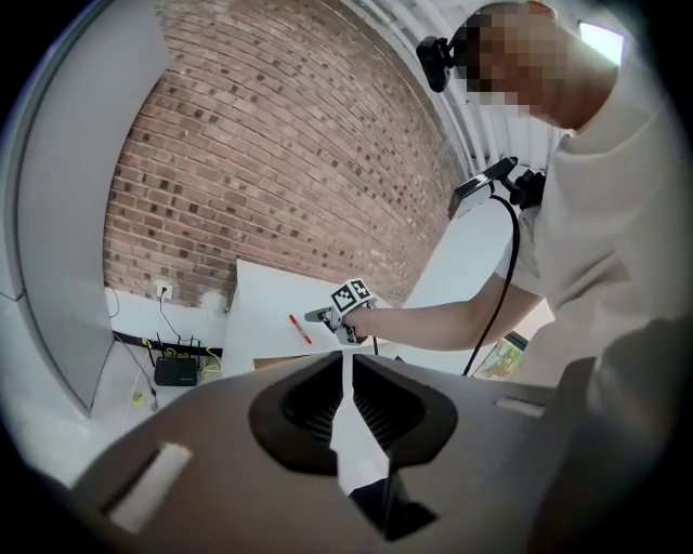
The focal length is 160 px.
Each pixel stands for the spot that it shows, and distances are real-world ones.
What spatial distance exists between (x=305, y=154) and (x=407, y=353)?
7.675 feet

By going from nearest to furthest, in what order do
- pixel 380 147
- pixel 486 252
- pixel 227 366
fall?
pixel 227 366 < pixel 380 147 < pixel 486 252

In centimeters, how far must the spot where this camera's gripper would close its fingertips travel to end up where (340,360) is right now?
1.6

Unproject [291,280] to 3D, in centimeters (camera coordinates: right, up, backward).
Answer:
(-31.0, -3.8, -90.2)

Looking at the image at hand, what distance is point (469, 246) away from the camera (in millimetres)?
1717

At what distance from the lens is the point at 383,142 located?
3.082ft

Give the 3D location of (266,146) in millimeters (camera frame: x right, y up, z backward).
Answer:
(-389, 627, -634)

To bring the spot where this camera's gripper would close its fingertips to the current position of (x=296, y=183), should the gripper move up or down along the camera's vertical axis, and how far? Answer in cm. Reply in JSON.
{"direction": "up", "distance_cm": 54.7}

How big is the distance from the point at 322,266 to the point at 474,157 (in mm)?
2015

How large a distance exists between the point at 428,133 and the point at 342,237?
1242 mm

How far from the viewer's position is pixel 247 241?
2.613 feet

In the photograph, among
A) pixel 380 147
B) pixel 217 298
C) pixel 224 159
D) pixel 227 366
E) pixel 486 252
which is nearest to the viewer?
pixel 224 159

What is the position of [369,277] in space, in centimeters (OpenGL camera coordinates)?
(21.6, -3.2, -148.5)

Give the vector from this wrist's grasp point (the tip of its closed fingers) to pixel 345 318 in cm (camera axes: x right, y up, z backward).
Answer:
(-0.9, -5.5, -27.9)

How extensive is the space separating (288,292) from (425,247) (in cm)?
163.4

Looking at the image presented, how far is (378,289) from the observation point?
164.2 cm

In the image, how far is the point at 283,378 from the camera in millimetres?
69

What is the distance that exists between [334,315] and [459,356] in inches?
77.47

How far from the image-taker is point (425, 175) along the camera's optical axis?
1.291 metres

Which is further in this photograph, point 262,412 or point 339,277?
point 339,277

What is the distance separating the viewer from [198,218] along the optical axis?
609 millimetres

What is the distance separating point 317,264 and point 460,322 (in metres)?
0.950

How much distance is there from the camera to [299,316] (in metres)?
0.624

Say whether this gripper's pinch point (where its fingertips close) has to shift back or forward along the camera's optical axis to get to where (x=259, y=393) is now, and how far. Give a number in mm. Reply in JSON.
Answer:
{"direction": "back", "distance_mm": 55}

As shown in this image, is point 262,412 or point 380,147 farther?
point 380,147

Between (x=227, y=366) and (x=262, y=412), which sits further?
(x=227, y=366)

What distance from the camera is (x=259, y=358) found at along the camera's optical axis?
351 mm
